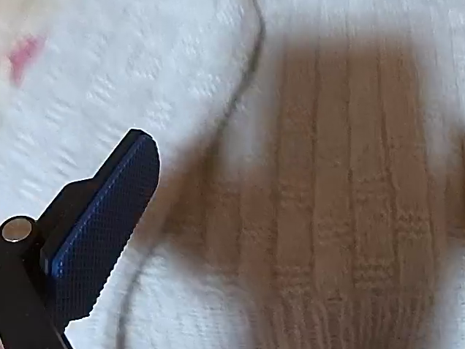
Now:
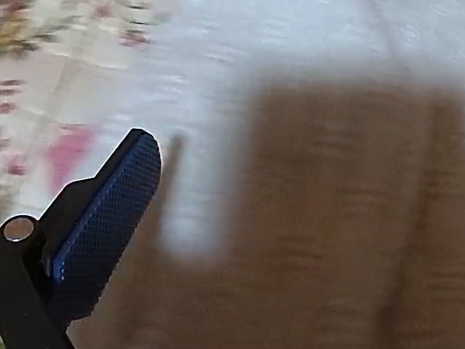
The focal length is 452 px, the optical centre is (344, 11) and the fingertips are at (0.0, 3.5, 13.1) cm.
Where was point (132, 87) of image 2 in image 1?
[70, 11]
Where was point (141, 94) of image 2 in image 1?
[72, 14]
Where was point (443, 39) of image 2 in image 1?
out of view
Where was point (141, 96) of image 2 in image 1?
[72, 16]
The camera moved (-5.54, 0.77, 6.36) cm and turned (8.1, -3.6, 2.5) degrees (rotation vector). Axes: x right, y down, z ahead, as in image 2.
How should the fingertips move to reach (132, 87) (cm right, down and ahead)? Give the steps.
Same point in image 1: (70, 11)
Lens distortion: too large to triangulate
Depth ~ 14.8 cm
Right of the camera ~ -7.6 cm
Down from the camera ~ 2.7 cm
Offset = (right, down, depth) - fingertips = (-7.6, 2.7, 14.8) - (0.0, 3.5, 13.1) = (-7.6, -0.8, 1.7) cm
If I closed now, would that point be between the fingertips? no
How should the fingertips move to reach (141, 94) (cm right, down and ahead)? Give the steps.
Same point in image 1: (72, 14)
Lens distortion: too large to triangulate
Depth ~ 14.7 cm
Right of the camera ~ -7.2 cm
Down from the camera ~ 2.9 cm
Offset = (right, down, depth) - fingertips = (-7.2, 2.9, 14.7) - (0.0, 3.5, 13.1) = (-7.2, -0.6, 1.6) cm
If I closed now, would that point be between the fingertips? no
